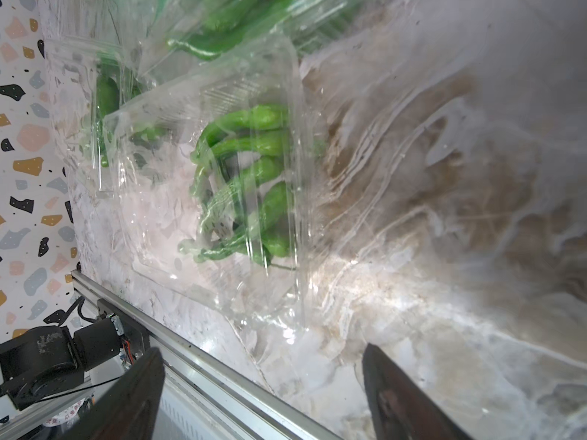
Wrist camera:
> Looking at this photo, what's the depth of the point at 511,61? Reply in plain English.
Looking through the camera, the point at 511,61 is about 11.6 cm away.
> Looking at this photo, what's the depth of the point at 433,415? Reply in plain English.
Looking through the camera, the point at 433,415 is about 6.8 cm away.
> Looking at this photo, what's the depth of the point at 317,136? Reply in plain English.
Looking through the camera, the point at 317,136 is about 16.7 cm away.
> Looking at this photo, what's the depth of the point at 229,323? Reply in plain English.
Looking through the camera, the point at 229,323 is about 24.5 cm away.
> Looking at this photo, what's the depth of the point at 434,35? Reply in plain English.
Looking through the camera, the point at 434,35 is about 12.8 cm away.
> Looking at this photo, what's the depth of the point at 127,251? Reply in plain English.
Looking through the camera, the point at 127,251 is about 36.0 cm away.
